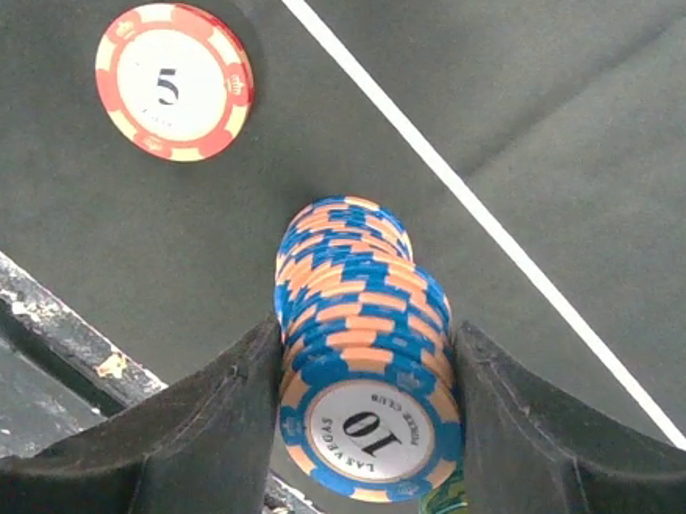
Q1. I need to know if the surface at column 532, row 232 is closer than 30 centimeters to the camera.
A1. yes

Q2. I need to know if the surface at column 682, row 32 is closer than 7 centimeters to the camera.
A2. no

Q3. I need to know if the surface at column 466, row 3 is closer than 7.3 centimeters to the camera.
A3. no

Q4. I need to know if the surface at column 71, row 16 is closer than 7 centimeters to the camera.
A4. no

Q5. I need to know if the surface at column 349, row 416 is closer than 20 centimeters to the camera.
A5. yes

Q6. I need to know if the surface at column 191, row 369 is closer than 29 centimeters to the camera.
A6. yes

